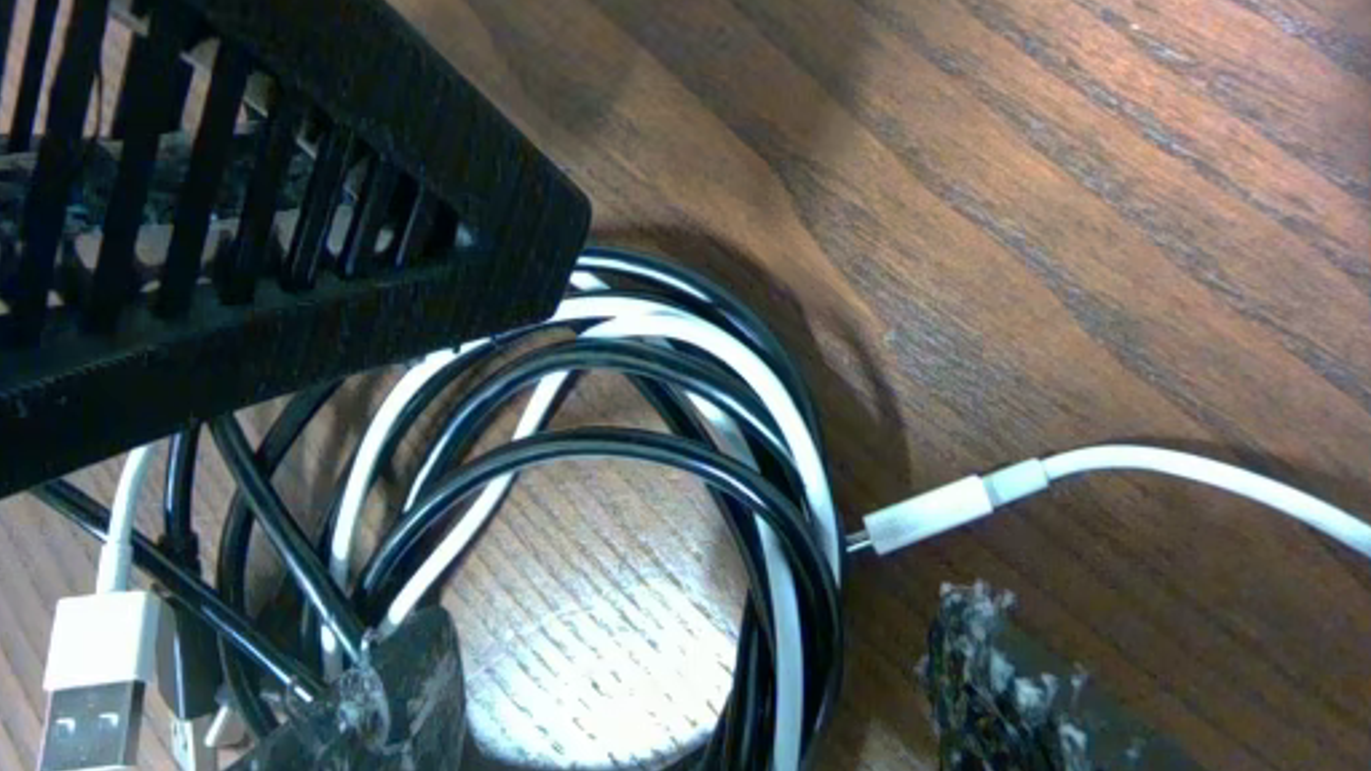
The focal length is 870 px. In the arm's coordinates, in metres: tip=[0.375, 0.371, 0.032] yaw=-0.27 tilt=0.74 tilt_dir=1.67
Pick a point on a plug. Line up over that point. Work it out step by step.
Plug: at (97, 681)
Going straight down, the gripper lands at: (735, 680)
Error right in the image ≈ -0.099 m
Error up in the image ≈ -0.002 m
Image right, in the arm's axes = (cos(yaw), sin(yaw)) = (cos(-0.27), sin(-0.27)) = (0.964, -0.267)
Image up, in the arm's axes = (-sin(yaw), cos(yaw)) = (0.267, 0.964)
Move = error right × image right + error up × image up = -0.099 × (0.964, -0.267) + (-0.002) × (0.267, 0.964) = (-0.096, 0.025) m
Target = tip + move = (0.375, 0.371) + (-0.096, 0.025) = (0.279, 0.396) m
Length of the move = √((-0.096)² + 0.025²) = 0.099 m
Lined up before the move (within 0.02 m)? 0.099 ≥ 0.02, so no
